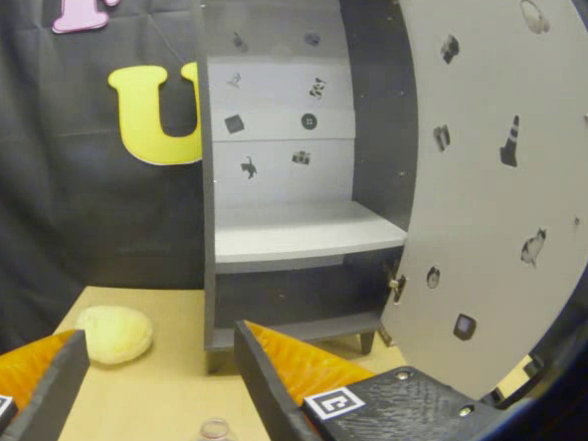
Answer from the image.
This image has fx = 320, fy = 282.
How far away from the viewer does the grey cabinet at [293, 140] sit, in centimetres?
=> 74 cm
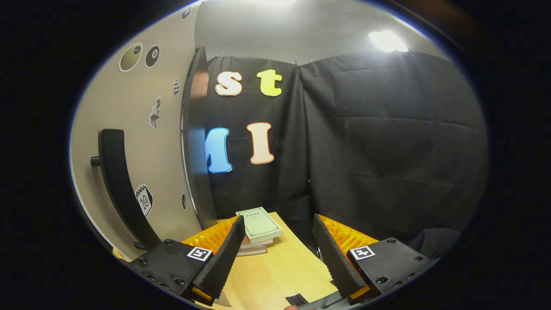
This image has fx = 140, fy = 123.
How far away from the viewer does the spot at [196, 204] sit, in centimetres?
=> 35 cm
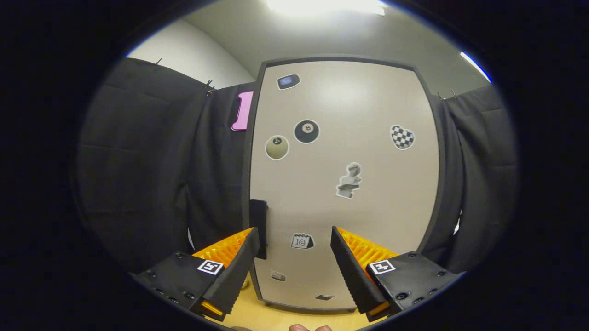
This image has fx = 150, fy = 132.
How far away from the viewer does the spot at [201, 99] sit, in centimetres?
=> 90 cm
